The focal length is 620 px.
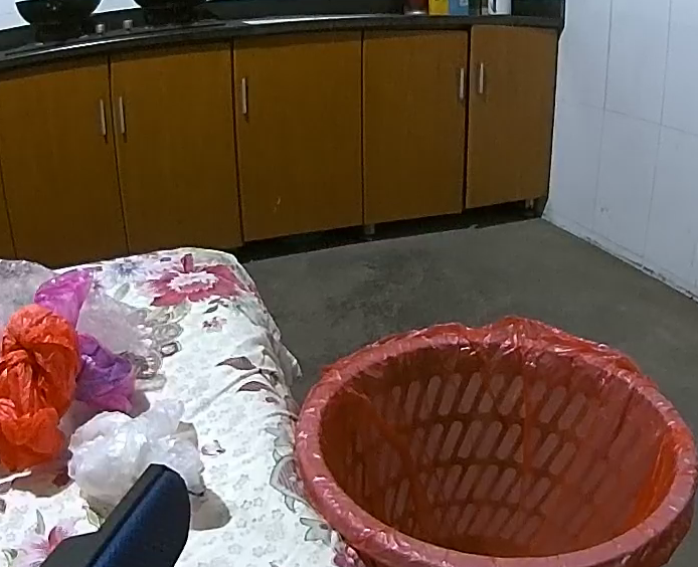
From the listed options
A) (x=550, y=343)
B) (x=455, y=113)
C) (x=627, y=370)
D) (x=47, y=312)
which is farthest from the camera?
(x=455, y=113)

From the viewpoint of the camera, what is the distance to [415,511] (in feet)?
1.765

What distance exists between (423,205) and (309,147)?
47.1 centimetres

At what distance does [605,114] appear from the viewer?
1.885m

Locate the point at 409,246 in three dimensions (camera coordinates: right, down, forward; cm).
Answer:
(20.7, -12.6, 211.5)

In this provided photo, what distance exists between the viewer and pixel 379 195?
208.3 centimetres

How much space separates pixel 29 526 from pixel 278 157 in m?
1.679

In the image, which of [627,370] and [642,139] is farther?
[642,139]

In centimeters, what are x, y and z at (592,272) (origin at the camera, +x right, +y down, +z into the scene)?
(76.6, -3.5, 185.2)

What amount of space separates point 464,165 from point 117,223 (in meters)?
1.190

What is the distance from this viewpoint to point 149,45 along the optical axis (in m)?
1.666

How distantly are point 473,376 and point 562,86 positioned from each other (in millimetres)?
1856

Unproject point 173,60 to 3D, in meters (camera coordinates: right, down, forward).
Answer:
(-0.535, -0.649, 1.705)

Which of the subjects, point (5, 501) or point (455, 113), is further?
point (455, 113)

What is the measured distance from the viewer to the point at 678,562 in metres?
0.786

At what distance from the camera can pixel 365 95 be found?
1.931 metres

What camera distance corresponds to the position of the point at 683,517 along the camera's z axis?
321 mm

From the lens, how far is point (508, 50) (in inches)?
78.99

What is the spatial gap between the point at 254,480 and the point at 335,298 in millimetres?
1414

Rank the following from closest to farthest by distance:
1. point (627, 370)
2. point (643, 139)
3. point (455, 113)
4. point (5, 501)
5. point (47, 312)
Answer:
point (5, 501)
point (47, 312)
point (627, 370)
point (643, 139)
point (455, 113)

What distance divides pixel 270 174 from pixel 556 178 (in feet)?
3.500

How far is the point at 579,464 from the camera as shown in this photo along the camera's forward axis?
50.5 cm

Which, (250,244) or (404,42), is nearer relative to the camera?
(404,42)
